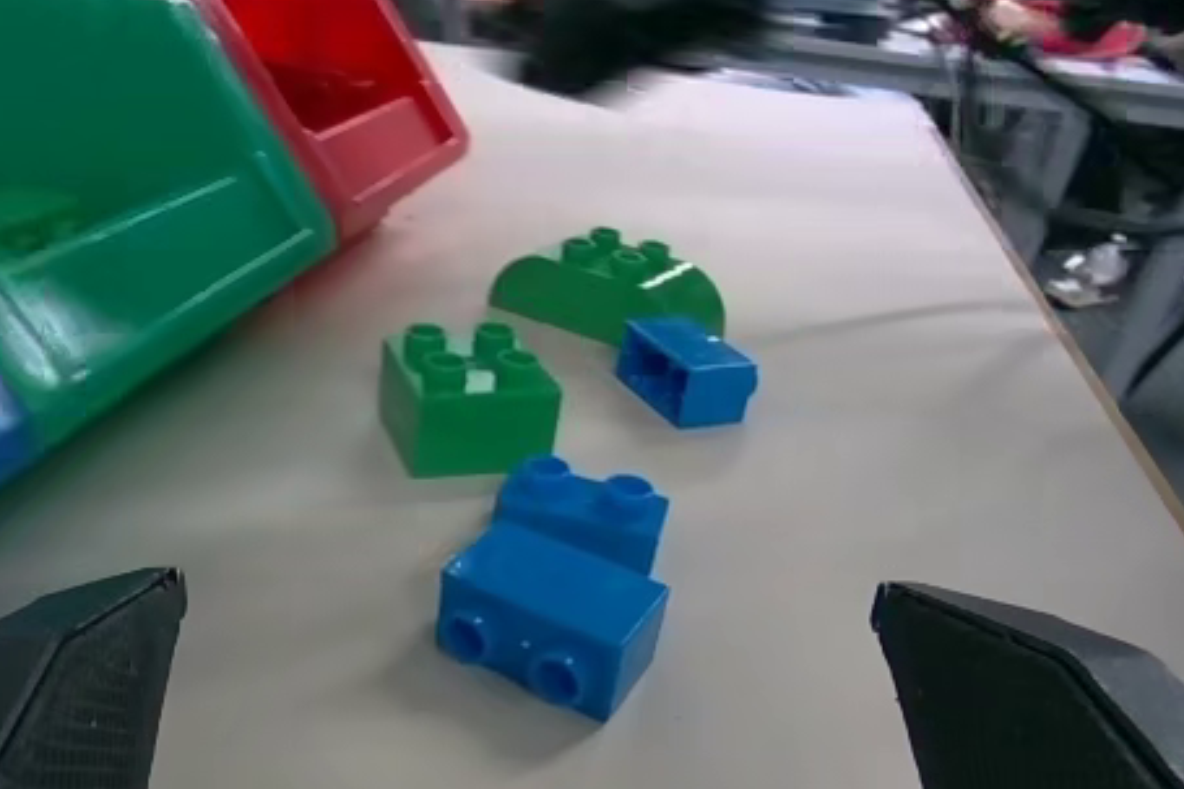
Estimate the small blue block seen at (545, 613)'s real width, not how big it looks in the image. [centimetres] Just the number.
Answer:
2.5
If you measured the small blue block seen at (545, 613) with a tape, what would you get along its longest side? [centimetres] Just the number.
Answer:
3.6
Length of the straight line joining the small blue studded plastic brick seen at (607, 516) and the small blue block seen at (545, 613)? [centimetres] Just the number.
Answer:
4.1
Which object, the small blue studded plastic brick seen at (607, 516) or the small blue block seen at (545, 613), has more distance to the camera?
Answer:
small blue studded plastic brick
